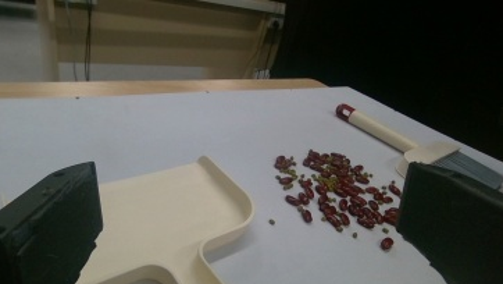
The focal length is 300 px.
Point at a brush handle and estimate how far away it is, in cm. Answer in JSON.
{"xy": [346, 113], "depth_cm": 52.2}
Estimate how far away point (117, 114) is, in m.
0.370
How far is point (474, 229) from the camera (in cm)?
6.9
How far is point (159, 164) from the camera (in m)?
0.304
